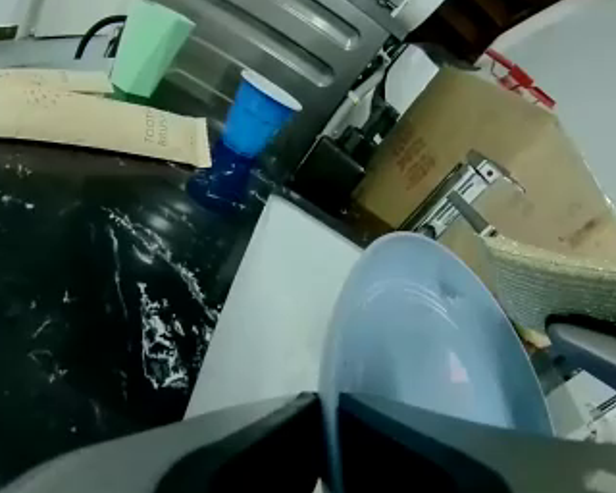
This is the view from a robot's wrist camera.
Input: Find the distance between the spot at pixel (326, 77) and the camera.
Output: Around 564 mm.
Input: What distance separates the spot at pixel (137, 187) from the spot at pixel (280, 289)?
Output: Around 120 mm.
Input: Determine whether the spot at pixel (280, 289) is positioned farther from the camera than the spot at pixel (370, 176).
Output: No.
